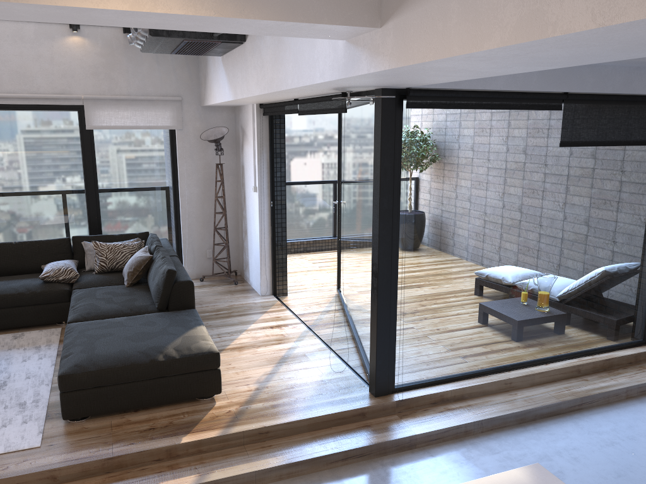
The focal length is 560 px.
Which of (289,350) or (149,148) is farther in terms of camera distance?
(149,148)

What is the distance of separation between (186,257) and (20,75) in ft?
8.43

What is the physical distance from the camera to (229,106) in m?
6.60

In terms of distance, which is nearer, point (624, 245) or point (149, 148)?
point (624, 245)

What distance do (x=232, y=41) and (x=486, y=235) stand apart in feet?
7.98

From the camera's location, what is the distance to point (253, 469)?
3209 millimetres

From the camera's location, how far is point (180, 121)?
21.0 ft

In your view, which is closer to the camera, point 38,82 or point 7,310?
point 7,310

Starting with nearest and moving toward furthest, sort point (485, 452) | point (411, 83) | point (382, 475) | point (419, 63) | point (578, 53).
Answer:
point (578, 53), point (419, 63), point (411, 83), point (382, 475), point (485, 452)

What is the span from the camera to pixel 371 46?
2408 mm

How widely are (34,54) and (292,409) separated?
4.64 metres

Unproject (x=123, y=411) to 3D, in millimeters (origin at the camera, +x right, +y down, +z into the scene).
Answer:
(-1304, 1054, 3654)

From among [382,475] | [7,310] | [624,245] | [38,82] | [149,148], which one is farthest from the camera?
[149,148]

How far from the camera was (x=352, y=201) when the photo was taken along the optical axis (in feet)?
16.5

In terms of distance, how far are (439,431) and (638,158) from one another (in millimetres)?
2643

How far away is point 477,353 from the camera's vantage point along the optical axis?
415 centimetres

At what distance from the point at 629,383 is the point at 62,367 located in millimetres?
4067

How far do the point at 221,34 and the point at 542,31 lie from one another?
10.7ft

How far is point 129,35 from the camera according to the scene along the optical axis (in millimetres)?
4618

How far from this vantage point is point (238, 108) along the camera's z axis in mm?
6421

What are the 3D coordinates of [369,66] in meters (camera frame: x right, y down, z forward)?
(0.20, -0.81, 2.44)

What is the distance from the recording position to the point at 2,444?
3.27 metres

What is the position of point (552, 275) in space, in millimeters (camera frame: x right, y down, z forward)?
(1748, 187, 4265)
